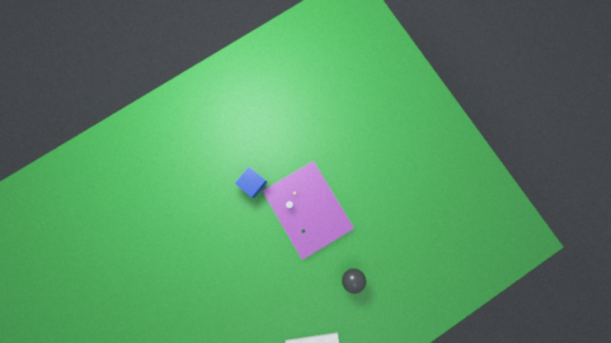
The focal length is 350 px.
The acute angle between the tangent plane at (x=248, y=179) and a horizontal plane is 0°.
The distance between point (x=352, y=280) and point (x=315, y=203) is 197 mm.
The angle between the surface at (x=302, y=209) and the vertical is 90°.
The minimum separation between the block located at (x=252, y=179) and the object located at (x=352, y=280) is 275 mm.
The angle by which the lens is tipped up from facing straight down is 8°.
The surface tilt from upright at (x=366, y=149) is 90°.
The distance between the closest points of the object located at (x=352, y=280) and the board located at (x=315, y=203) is 73 mm.
